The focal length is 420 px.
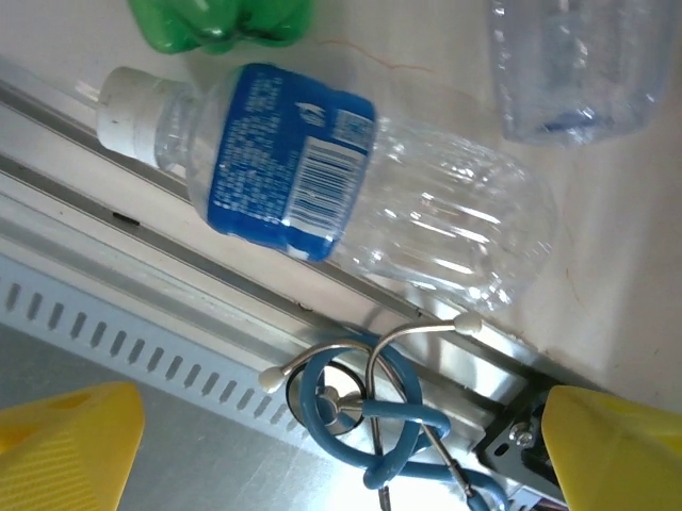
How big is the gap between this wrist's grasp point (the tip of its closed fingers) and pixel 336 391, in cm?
13.8

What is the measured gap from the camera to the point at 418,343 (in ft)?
0.751

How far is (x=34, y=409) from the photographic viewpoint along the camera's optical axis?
0.251ft

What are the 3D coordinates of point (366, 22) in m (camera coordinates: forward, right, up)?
(0.168, 0.011, 0.094)

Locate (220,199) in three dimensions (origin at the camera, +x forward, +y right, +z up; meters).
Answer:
(0.132, -0.037, 0.018)

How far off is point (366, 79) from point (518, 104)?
0.068m

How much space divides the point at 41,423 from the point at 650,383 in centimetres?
29.7

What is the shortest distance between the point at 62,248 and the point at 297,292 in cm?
11.7

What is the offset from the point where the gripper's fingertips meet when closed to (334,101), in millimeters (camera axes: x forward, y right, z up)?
(39, -3, 83)

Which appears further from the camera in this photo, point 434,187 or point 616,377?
point 616,377

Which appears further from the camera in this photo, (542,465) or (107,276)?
(542,465)

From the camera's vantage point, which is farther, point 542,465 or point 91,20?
point 542,465

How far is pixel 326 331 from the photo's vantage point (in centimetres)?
22.3

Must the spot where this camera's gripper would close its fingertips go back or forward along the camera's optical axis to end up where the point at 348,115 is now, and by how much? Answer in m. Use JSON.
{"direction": "forward", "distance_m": 0.038}

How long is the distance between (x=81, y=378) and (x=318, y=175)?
202 millimetres

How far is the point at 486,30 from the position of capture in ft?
0.557

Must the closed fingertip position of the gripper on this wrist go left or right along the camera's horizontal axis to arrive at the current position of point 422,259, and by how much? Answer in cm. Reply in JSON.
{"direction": "right", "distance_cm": 2.8}

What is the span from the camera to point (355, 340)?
0.220 meters

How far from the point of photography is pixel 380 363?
220 millimetres

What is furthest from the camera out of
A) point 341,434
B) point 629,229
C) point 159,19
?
point 341,434

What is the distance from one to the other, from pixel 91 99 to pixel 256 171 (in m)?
0.104

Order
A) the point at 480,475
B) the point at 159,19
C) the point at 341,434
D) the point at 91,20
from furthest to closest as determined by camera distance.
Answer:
the point at 480,475
the point at 341,434
the point at 91,20
the point at 159,19

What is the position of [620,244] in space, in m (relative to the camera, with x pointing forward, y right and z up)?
(0.209, 0.142, 0.006)

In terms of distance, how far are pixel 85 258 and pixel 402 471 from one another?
20.0cm

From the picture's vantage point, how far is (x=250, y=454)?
0.855 ft

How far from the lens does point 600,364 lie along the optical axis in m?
0.239

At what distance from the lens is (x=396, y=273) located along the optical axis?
6.03 inches
